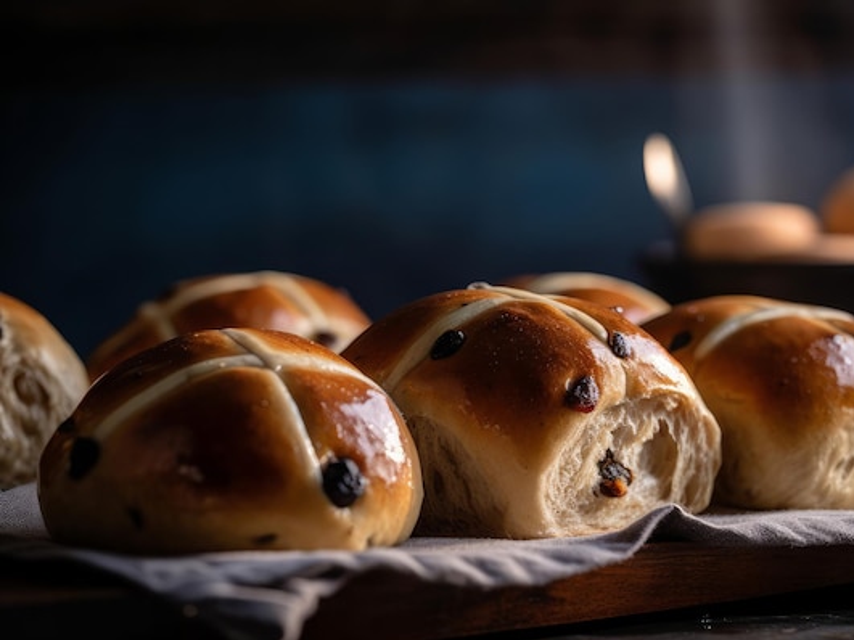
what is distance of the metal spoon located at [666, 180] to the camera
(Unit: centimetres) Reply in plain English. 94.0 cm, roughly.
